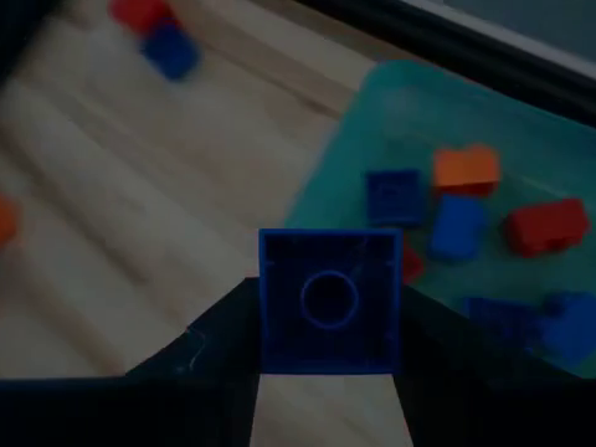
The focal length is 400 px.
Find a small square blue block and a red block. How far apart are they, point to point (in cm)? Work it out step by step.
Small square blue block: pixel (169, 49), depth ≈ 31.1 cm
Red block: pixel (545, 227), depth ≈ 20.3 cm
Offset across the image ≈ 26.2 cm
Depth offset = 31.1 − 20.3 = 10.8 cm
Straight-line distance = √(offset across the image² + depth offset²) = √(26.2² + 10.8²) = 28.3 cm
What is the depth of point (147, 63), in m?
0.343
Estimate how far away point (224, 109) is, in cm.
31.2
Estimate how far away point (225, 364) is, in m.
0.065
